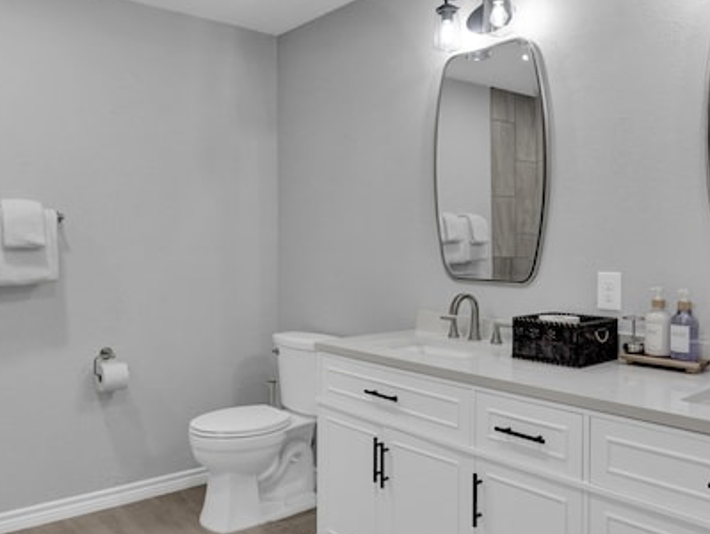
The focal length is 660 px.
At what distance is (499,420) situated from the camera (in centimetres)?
196

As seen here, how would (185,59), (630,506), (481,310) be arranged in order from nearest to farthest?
(630,506) < (481,310) < (185,59)

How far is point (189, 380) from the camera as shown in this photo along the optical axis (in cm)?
345

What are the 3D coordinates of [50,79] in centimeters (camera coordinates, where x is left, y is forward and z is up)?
(141, 293, 87)

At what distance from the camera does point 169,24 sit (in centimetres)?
331

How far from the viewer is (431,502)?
2156 mm

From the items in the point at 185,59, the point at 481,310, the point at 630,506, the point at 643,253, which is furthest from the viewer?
the point at 185,59

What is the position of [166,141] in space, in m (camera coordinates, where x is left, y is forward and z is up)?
(0.97, 3.32, 0.65)

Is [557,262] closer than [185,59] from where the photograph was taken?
Yes

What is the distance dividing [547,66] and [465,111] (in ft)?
1.29

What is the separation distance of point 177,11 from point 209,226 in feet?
3.72

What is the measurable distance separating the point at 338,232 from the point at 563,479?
1843mm

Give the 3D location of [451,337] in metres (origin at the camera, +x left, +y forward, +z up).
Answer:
(-0.38, 2.73, -0.28)

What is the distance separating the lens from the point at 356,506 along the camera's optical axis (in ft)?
7.97

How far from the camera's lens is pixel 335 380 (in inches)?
99.8

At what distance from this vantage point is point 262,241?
12.2 ft

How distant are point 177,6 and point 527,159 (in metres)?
1.95

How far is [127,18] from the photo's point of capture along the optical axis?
3159 mm

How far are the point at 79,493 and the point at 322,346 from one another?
1492mm

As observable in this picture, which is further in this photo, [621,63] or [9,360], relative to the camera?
[9,360]

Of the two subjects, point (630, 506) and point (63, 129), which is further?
point (63, 129)

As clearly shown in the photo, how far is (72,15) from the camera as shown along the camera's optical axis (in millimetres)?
2982

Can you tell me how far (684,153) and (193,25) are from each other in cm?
246
